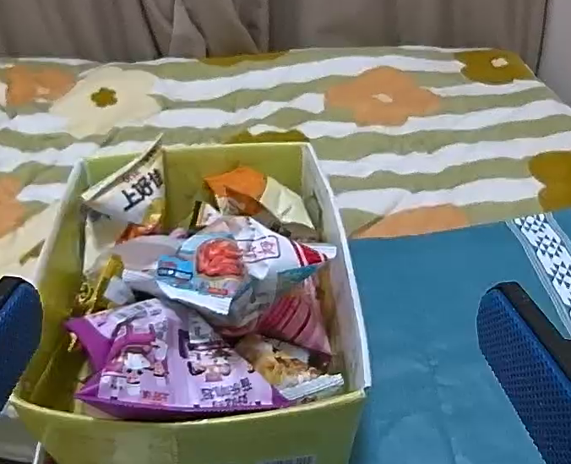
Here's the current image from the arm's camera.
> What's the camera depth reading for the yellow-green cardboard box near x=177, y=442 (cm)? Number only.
32.8
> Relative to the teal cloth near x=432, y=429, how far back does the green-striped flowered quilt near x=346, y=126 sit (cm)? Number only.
71.3
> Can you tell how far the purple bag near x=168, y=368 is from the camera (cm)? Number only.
31.9
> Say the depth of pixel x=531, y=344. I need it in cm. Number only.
9.4
